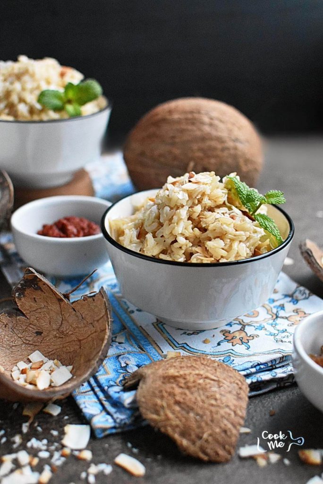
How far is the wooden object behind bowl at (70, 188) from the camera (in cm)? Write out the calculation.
Edge pixels: (14, 194), (92, 181)
Physical span ≈ 5.0 cm
Span in the image = √((92 - 14)² + (194 - 181)²) = 79 px
Focal length ≈ 1010 px
Depth = focal length · physical span / span in the image = 1010 · 5.0 / 79 = 63.9 cm
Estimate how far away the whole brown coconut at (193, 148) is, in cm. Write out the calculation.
Edge pixels: (123, 149), (262, 142)
Physical span ≈ 9.0 cm
Span in the image = √((262 - 123)² + (149 - 142)²) = 139 px
Depth = focal length · physical span / span in the image = 1010 · 9.0 / 139 = 65.4 cm
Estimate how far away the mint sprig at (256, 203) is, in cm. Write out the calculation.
Edge pixels: (224, 182), (282, 240)
Physical span ≈ 4.0 cm
Span in the image = √((282 - 224)² + (240 - 182)²) = 82 px
Depth = focal length · physical span / span in the image = 1010 · 4.0 / 82 = 49.3 cm
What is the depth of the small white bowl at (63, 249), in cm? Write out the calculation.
Edge pixels: (12, 237), (103, 237)
Physical span ≈ 4.9 cm
Span in the image = 103 - 12 = 91 px
Depth = focal length · physical span / span in the image = 1010 · 4.9 / 91 = 54.4 cm
